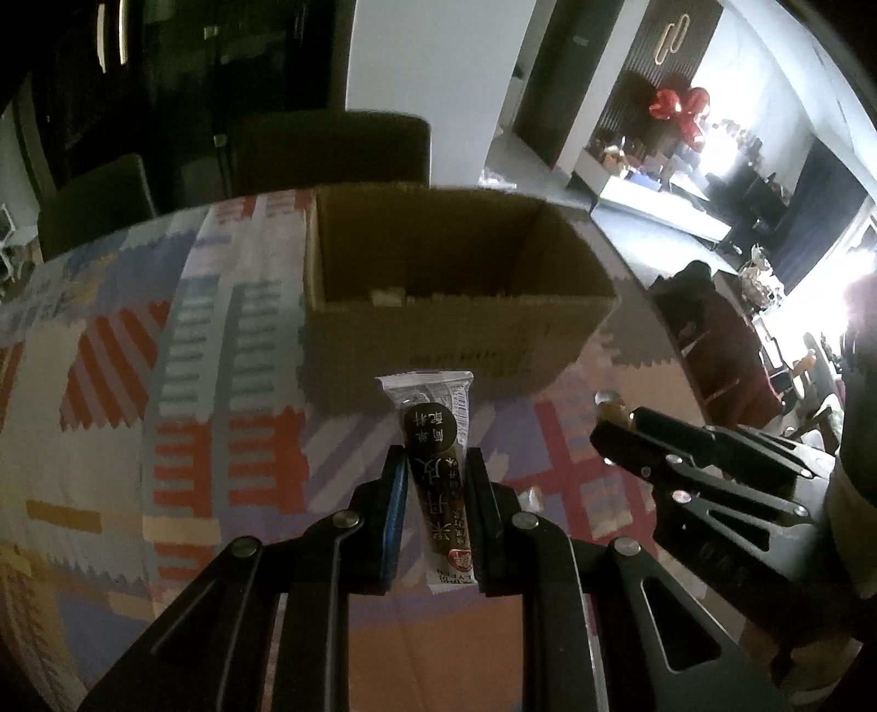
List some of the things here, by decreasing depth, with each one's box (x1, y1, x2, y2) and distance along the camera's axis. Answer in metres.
black chair: [235, 111, 431, 195], 0.467 m
brown cardboard box: [300, 184, 615, 413], 0.400 m

